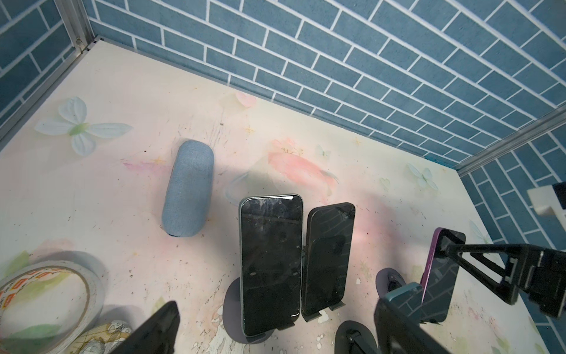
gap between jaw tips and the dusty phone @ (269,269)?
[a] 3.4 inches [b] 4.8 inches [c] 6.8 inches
b
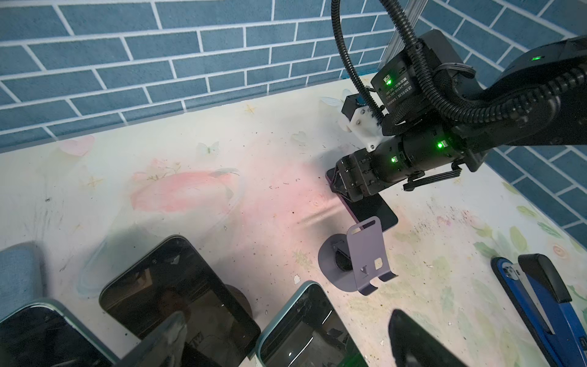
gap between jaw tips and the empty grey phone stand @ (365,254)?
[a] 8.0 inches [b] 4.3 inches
a
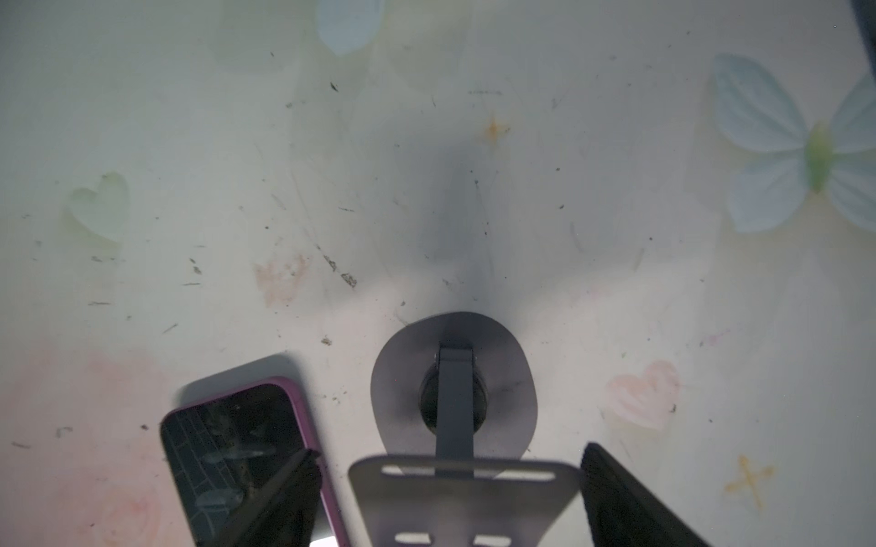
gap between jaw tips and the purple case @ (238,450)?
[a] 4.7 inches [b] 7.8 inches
a
